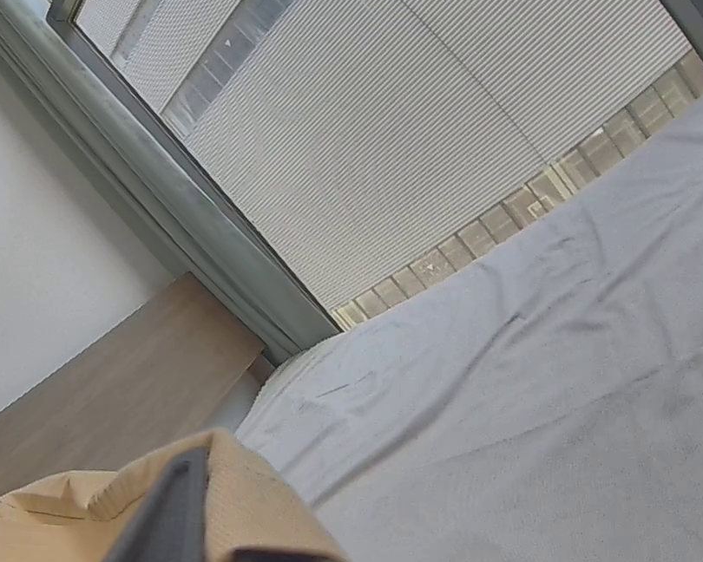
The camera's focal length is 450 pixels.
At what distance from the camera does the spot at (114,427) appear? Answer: ~1.07 m.
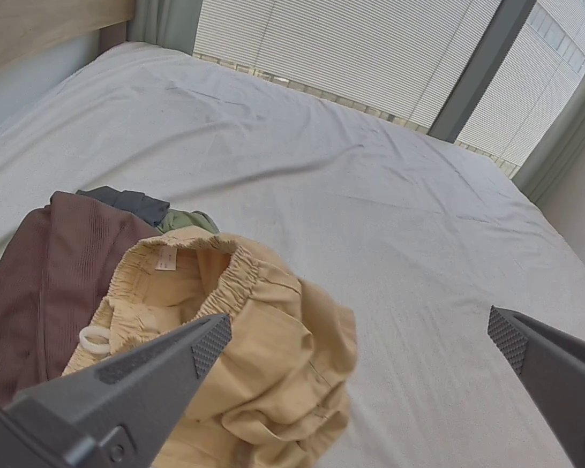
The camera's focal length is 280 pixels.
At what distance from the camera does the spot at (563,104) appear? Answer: ~1.09 m.
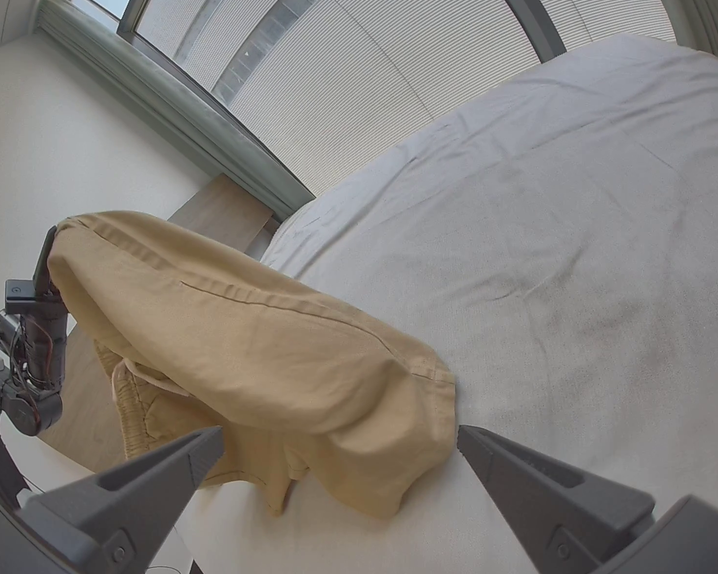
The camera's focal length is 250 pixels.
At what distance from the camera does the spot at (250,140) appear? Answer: ~1.14 m.
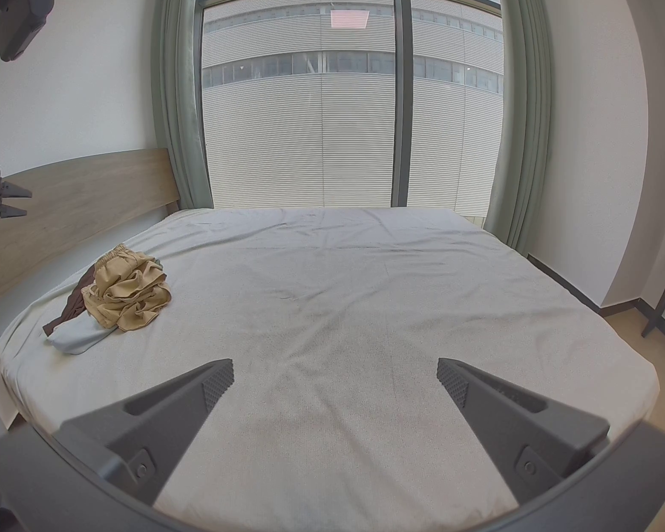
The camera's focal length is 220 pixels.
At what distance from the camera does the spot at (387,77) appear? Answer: ~1.15 m.
